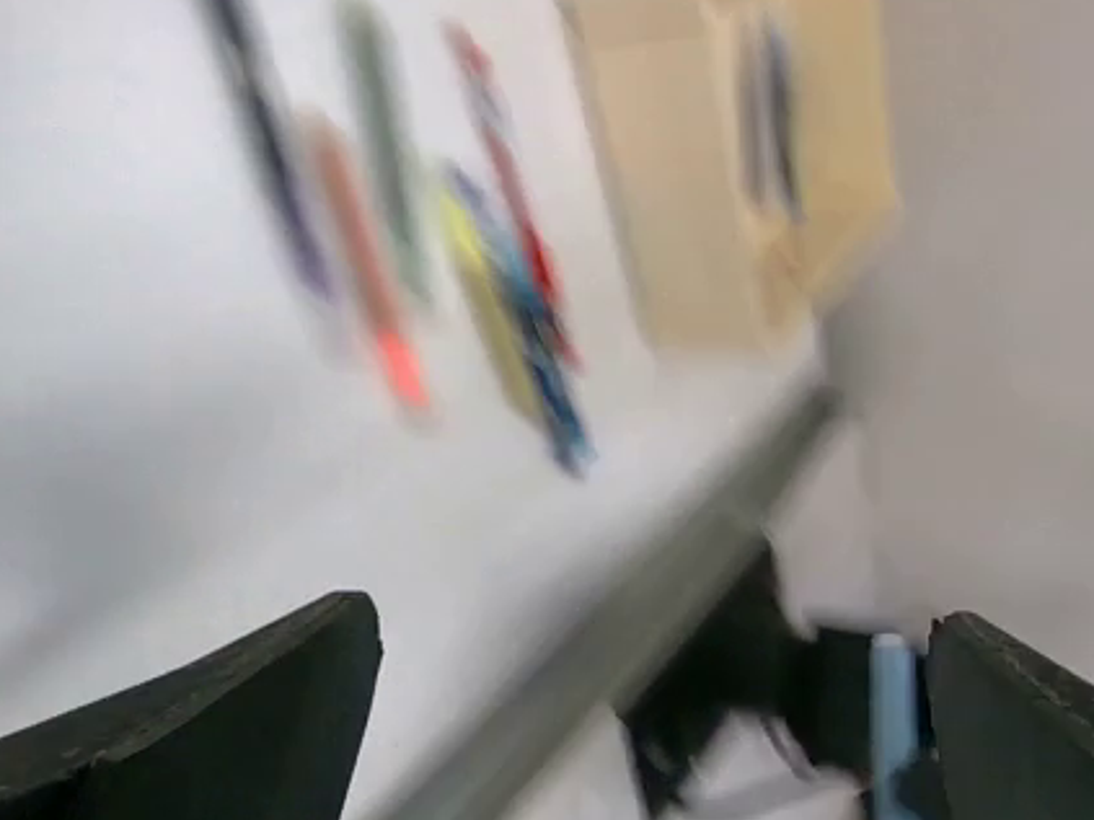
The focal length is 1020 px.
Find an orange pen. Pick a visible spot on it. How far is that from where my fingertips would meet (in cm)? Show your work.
Where the fingertips would meet: at (646, 622), depth: about 14.9 cm
Orange pen: at (373, 285), depth: about 37.4 cm
Ahead = object depth - fingertip depth = 37.4 - 14.9 = 22.5 cm
Right of the fingertips: about -11.0 cm
Down from the fingertips: about -9.9 cm
Total distance = sqrt(ahead^2 + right^2 + down^2) = sqrt(22.5^2 + (-11.0)^2 + (-9.9)^2) = 26.9 cm
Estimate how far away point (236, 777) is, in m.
0.105
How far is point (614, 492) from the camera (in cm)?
53.9
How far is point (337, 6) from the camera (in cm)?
35.0
